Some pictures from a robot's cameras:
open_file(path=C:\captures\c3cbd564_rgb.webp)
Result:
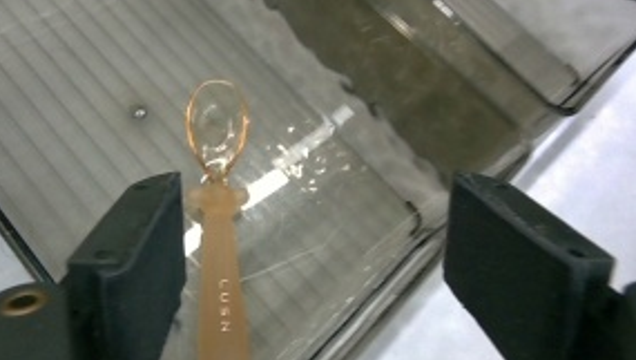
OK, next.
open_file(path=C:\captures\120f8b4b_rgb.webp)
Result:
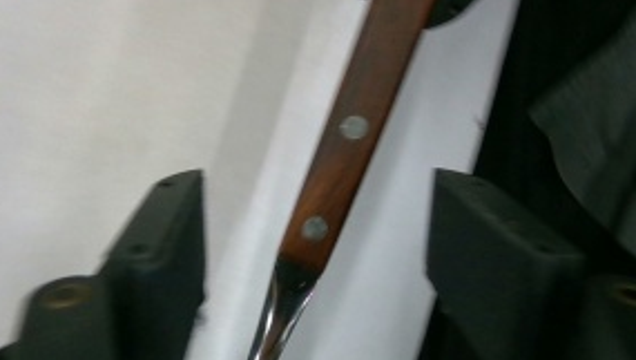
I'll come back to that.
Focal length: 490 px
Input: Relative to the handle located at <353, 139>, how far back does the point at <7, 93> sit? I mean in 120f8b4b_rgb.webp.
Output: The gap is 3.9 centimeters.
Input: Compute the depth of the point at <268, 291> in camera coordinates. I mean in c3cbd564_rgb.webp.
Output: Approximately 20.2 centimeters.
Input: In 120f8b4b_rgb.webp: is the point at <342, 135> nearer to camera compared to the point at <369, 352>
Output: yes
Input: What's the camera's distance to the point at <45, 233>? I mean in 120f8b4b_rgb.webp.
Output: The depth is 16.0 centimeters.
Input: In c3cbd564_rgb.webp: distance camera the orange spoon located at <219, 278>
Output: Looks like 19.0 centimeters.
